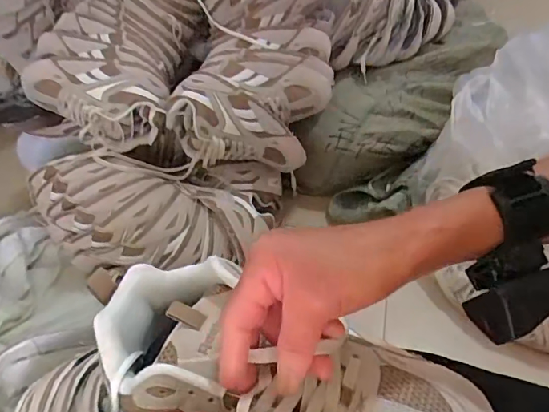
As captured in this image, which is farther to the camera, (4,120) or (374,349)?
(4,120)

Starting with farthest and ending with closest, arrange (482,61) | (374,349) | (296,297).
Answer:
(482,61) → (374,349) → (296,297)

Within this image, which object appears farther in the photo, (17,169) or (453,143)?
(17,169)

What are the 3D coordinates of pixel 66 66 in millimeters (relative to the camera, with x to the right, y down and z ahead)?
(-339, -228, 766)

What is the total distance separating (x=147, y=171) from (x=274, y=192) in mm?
238

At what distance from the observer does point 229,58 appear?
0.759 metres

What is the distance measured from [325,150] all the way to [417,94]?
0.217 metres

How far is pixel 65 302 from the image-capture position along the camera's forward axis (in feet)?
2.529

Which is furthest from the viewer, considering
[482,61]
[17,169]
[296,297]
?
[17,169]

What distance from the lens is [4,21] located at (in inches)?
36.53

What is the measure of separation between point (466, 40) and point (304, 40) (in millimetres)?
386

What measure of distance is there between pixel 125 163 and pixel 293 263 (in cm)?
61.5

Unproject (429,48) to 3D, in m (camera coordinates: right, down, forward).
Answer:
(0.311, -0.315, 0.942)

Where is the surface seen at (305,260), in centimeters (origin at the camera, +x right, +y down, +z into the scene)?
(1.6, 2.7, 23.5)

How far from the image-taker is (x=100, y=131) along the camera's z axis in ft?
2.532

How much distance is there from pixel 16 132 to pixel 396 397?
1117mm

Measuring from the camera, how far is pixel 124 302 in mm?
325

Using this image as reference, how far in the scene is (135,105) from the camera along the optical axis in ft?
2.439

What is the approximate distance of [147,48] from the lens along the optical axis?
791mm

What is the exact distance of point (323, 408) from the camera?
10.55 inches

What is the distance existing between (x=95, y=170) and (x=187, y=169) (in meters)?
0.148

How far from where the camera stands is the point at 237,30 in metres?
0.788

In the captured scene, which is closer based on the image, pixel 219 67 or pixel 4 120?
pixel 219 67
